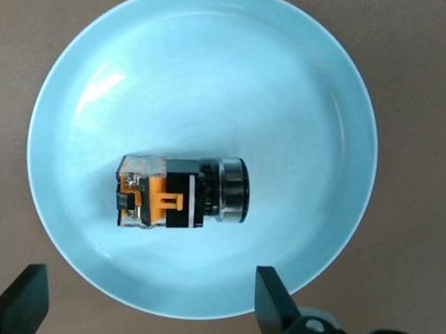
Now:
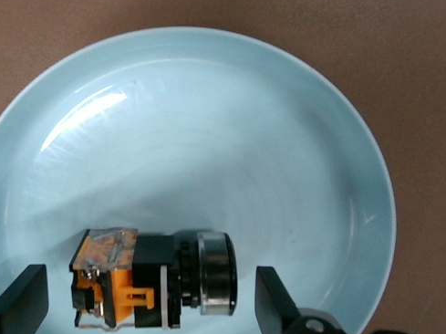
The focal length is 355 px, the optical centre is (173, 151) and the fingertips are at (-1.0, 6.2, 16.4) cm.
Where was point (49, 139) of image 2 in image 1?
[96, 77]
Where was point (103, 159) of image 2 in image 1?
[140, 95]
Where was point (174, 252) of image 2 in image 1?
[199, 168]
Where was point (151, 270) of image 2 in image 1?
[182, 179]
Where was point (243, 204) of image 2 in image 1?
[254, 138]
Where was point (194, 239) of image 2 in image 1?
[215, 162]
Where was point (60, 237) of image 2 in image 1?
[101, 162]
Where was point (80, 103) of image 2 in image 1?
[123, 47]
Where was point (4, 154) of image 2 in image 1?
[59, 89]
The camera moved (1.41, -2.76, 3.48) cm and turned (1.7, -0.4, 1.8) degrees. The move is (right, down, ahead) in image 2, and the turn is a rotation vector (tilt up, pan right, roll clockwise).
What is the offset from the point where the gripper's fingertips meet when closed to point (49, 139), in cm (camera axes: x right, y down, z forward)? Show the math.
Match in image 1: (96, 77)
Lens distortion: small
With the camera's turn undone = (96, 77) rotated by (-1.7, 0.4, -1.8) degrees = (97, 90)
Parallax in y = 90 - 139 = -49 px
Pixels from centre = 90 - 151 = -61 px
Depth = (focal length * move down - pixels from centre * move ahead) / parallax = (355 * (-2.76) - (-61) * 3.48) / (-49) = (-979.8 - (-212.28)) / (-49) = -767.52 / (-49) = 15.7 cm
Right of the camera = (x - centre x) * depth / focal length = (49 - 173) * 15.7 / 355 = -5.5 cm
Down from the camera = (y - centre y) * depth / focal length = (139 - 151) * 15.7 / 355 = -0.5 cm
From the fingertips = (right, down, depth) - fingertips = (-5.5, -0.5, 15.7) - (-1.0, 6.2, 16.4) = (-4.5, -6.7, -0.7) cm
Between the fingers? no
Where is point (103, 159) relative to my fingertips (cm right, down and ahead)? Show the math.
Match in image 1: (140, 95)
Lens distortion: small
With the camera's turn undone = (140, 95) rotated by (-1.7, 0.4, -1.8) degrees = (141, 107)
Parallax in y = 107 - 159 = -52 px
Pixels from centre = 107 - 151 = -44 px
Depth = (focal length * move down - pixels from centre * move ahead) / parallax = (355 * (-2.76) - (-44) * 3.48) / (-52) = (-979.8 - (-153.12)) / (-52) = -826.68 / (-52) = 15.9 cm
Right of the camera = (x - centre x) * depth / focal length = (103 - 173) * 15.9 / 355 = -3.1 cm
Down from the camera = (y - centre y) * depth / focal length = (159 - 151) * 15.9 / 355 = 0.4 cm
From the fingertips = (right, down, depth) - fingertips = (-3.1, 0.4, 15.9) - (-1.0, 6.2, 16.4) = (-2.1, -5.8, -0.5) cm
Between the fingers? no
